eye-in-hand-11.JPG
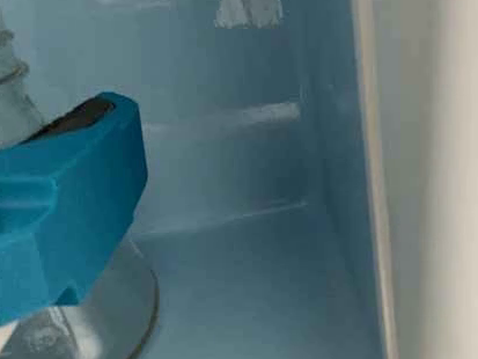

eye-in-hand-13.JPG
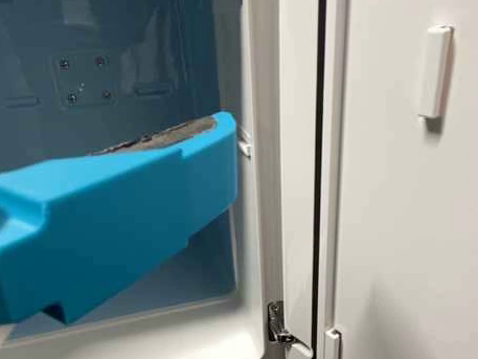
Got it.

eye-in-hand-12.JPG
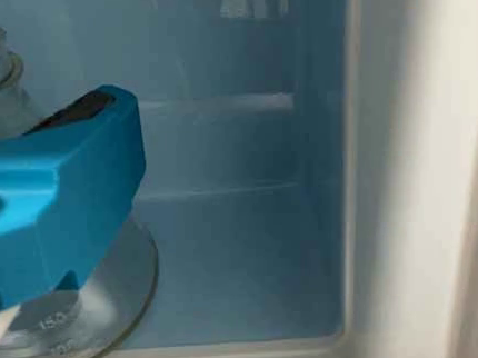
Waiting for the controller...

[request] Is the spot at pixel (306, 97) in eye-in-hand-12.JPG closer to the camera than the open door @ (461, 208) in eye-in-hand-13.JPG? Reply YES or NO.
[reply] NO.
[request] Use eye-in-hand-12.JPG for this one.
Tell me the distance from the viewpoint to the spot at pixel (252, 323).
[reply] 20.3 centimetres.
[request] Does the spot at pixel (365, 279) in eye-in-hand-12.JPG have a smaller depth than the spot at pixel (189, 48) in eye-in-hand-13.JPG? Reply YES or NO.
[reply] YES.
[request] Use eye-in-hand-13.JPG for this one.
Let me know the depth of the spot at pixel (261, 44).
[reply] 24.7 centimetres.
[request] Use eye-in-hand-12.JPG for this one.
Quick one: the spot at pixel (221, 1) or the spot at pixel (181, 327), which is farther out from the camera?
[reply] The spot at pixel (221, 1).
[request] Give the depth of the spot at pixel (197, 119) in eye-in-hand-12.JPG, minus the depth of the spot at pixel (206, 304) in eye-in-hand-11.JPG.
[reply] 7.1 centimetres.
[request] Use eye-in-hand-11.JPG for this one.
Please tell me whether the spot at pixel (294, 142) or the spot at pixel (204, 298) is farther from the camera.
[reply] The spot at pixel (294, 142).
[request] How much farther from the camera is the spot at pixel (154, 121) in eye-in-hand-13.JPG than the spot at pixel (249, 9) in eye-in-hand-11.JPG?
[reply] 21.9 centimetres.
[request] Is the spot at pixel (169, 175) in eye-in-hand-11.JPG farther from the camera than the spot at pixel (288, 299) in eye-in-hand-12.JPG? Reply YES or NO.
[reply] YES.
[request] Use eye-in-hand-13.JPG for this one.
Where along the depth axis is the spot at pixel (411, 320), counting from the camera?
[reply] 22.8 centimetres.
